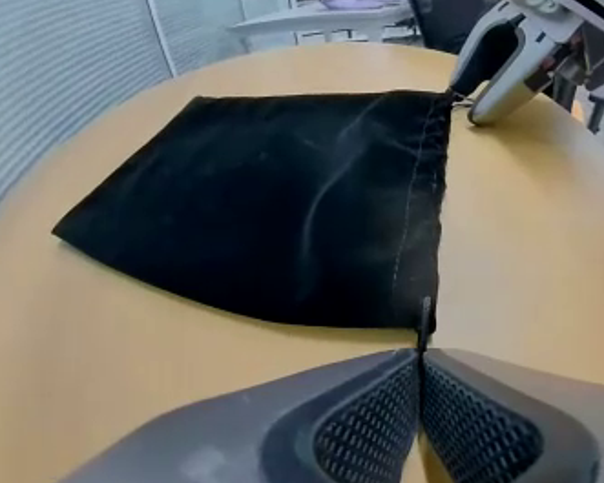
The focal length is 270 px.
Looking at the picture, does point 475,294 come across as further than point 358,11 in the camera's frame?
No

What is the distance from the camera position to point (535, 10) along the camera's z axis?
11.9 centimetres

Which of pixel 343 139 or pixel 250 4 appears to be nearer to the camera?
pixel 343 139

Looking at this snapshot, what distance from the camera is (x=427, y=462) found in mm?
95

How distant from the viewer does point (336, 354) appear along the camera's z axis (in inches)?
4.66

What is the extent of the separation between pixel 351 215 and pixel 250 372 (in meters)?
0.098

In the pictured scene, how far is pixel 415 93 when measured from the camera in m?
0.238

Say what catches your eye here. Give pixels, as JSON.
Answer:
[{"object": "thin dark cord", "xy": [424, 319]}]

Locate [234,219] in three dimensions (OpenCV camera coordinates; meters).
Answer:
(-0.044, -0.014, 0.189)

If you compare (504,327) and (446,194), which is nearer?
(504,327)

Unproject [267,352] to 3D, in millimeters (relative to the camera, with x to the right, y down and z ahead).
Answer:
(-18, 51, 130)

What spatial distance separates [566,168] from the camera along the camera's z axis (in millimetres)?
136

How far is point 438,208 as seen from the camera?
0.487 ft

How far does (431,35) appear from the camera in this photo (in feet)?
1.694

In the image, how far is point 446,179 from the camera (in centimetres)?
16.4

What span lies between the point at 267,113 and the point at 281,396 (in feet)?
0.920

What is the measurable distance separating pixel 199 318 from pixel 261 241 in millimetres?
54

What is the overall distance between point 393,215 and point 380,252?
27 millimetres
